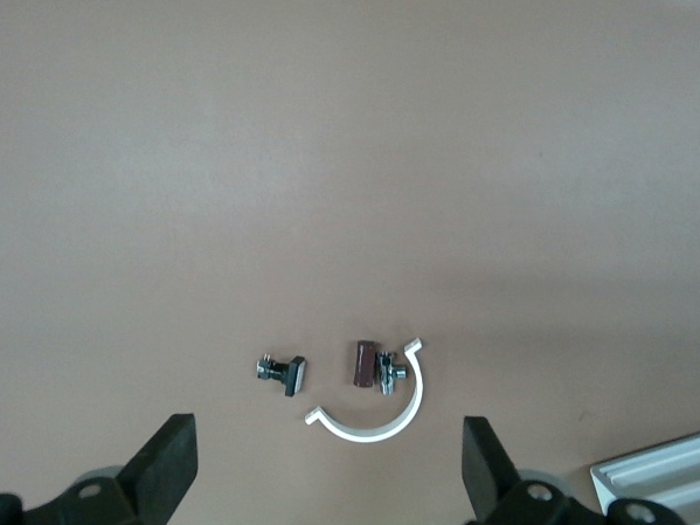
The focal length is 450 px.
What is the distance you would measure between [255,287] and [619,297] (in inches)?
20.39

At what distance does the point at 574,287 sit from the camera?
632mm

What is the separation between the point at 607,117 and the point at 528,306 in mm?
278

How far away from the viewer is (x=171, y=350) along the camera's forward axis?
653 millimetres

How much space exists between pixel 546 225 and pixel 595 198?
76mm

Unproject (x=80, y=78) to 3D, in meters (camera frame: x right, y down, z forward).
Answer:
(-0.364, -0.247, 0.617)

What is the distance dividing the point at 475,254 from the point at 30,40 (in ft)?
2.180

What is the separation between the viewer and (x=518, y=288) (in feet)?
2.080

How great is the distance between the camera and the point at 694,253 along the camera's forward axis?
62.4cm

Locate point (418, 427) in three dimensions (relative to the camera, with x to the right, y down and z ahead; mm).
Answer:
(101, 242, 658)

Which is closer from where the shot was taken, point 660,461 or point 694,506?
point 694,506

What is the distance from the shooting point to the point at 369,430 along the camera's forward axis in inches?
25.78

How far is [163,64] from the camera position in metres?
0.613

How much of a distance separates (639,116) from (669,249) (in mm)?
189

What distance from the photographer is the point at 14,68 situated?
617 mm

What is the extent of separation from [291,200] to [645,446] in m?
0.632

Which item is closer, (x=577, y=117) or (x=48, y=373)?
(x=577, y=117)

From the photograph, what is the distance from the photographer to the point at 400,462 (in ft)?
2.179

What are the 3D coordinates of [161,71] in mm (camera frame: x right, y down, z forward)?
(-253, -256, 614)

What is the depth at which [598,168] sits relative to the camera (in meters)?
0.615

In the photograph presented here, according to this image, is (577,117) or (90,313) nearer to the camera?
(577,117)
